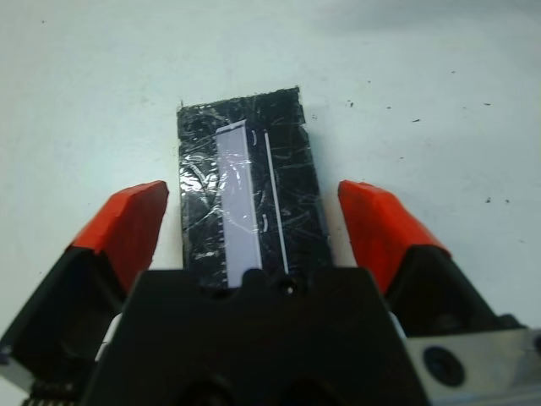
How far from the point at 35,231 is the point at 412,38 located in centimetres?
23.5

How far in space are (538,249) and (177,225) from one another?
162 mm

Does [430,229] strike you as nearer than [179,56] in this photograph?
Yes

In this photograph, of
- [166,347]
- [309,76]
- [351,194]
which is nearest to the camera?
[166,347]

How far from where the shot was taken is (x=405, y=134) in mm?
127

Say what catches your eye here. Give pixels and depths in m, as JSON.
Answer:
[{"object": "pale strip", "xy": [250, 195], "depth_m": 0.104}]

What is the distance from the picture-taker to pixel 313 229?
9.7 cm

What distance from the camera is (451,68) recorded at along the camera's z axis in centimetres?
13.5

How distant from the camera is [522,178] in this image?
11.4 cm

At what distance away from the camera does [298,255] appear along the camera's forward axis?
9.5cm

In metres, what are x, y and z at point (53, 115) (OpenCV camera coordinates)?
(-0.127, -0.062, 0.158)

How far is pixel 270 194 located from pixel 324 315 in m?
0.06

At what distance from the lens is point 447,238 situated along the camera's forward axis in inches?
4.34

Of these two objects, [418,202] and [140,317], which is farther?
[418,202]

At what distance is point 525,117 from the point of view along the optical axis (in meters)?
0.12

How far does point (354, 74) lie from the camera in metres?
0.14

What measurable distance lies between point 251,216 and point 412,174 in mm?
81

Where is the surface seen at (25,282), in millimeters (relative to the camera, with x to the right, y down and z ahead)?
(-117, 35, 127)
